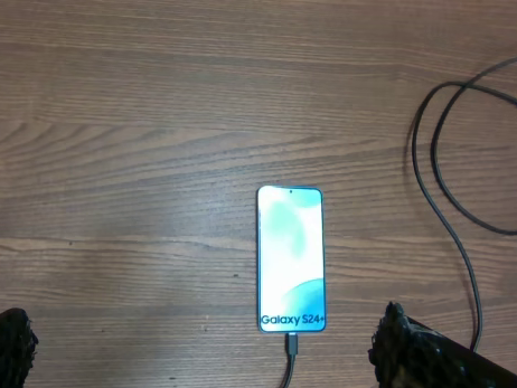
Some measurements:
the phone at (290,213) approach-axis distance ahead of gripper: 291 millimetres
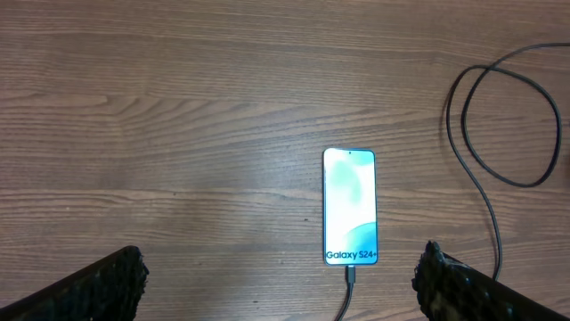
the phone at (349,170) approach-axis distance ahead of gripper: 290 millimetres
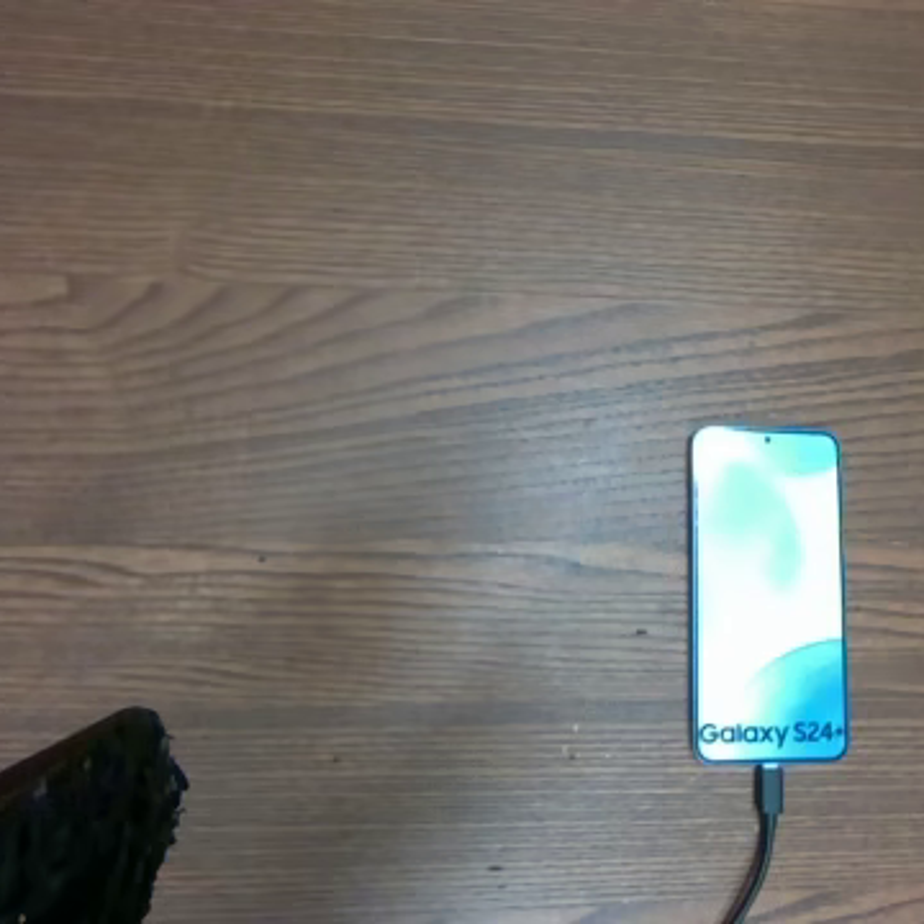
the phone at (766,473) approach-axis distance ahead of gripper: 295 millimetres
